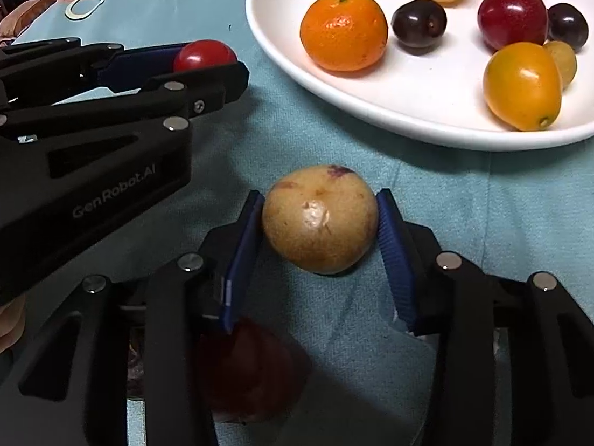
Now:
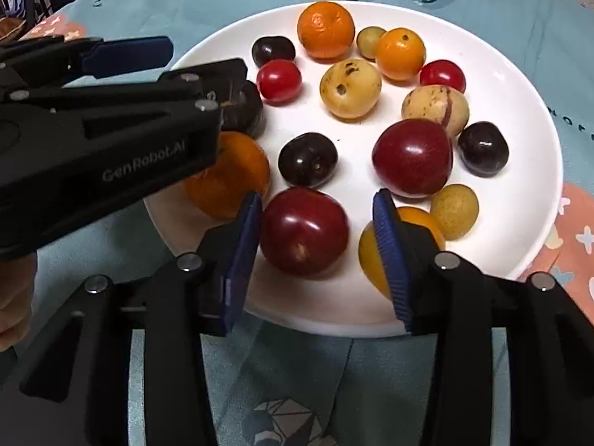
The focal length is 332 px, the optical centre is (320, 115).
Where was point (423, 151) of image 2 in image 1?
[524, 10]
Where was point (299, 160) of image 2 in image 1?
[413, 18]
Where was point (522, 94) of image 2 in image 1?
out of view
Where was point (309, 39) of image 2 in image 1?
out of view
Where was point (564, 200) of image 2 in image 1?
out of view
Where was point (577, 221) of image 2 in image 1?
out of view
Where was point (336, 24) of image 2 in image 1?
out of view
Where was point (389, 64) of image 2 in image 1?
out of view
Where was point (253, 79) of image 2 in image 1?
out of view
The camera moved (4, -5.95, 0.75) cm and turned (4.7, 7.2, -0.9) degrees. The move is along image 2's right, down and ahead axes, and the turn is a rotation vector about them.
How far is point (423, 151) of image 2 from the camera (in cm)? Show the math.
Same point in image 1: (524, 10)
Lens distortion: too large to triangulate
Depth by eye: about 15.3 cm
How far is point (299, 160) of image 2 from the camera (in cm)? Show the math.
Same point in image 1: (413, 18)
Lens distortion: too large to triangulate
Depth by eye: about 16.5 cm
